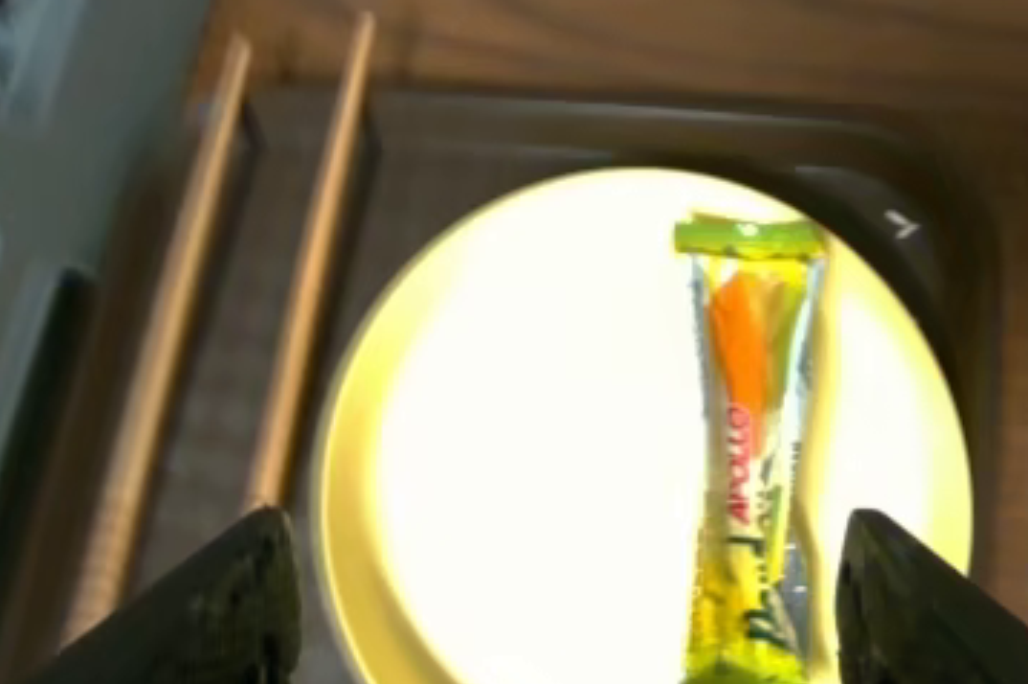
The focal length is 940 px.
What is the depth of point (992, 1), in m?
0.30
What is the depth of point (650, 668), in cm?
26.3
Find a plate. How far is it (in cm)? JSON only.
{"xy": [512, 458], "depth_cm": 29.0}
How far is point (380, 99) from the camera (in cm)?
33.6
